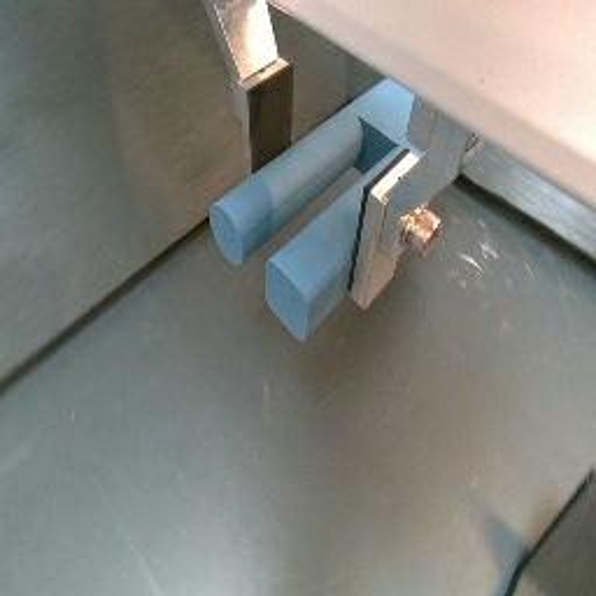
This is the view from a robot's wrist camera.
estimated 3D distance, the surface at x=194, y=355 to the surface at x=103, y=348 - 0.049m
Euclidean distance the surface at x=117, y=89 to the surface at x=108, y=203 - 0.047m
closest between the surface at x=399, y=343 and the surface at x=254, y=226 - the surface at x=254, y=226
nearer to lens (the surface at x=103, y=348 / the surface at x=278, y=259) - the surface at x=278, y=259
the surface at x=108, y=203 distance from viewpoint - 0.197m
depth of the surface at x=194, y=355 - 0.191m
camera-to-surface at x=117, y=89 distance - 0.198m
